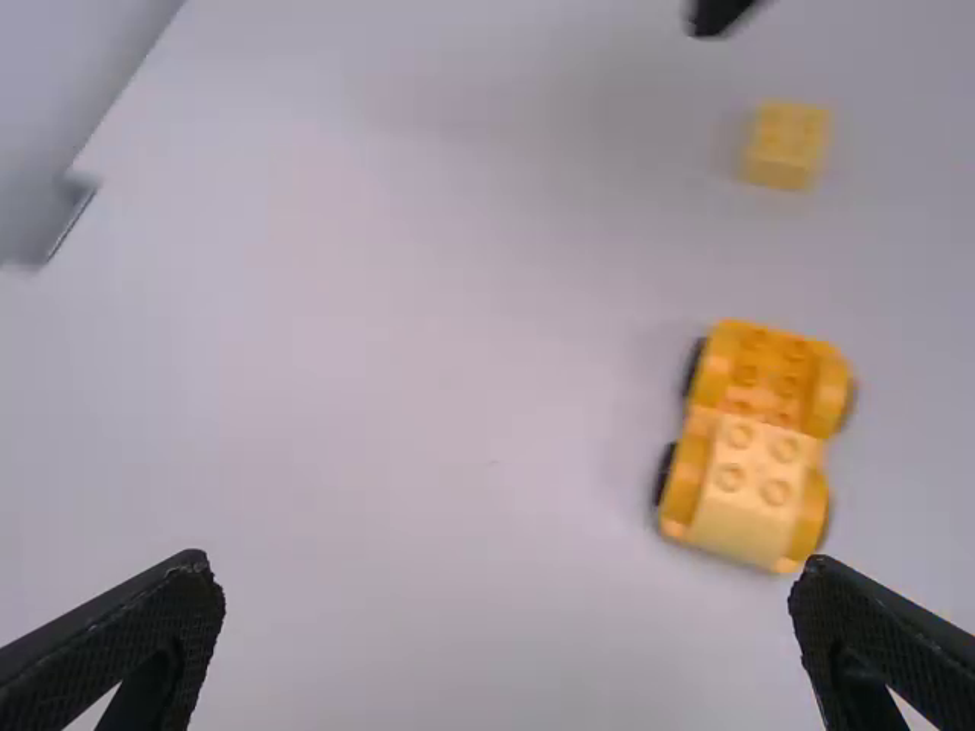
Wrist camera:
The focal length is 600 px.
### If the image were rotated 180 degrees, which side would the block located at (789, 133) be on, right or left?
left

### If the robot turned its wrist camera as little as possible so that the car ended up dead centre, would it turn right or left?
right

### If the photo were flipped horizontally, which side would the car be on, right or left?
left

